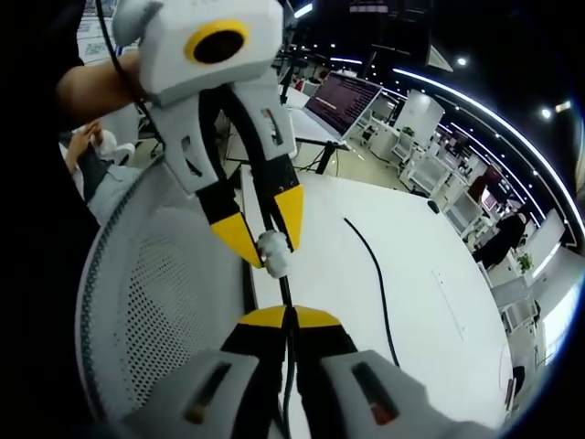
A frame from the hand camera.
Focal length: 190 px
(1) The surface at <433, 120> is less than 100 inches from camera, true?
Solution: No.
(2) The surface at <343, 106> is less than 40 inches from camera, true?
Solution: Yes.
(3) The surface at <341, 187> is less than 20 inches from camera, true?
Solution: No.
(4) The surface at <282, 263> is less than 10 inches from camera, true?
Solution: Yes.
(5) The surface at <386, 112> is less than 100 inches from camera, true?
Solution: No.
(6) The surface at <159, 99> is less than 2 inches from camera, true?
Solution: No.
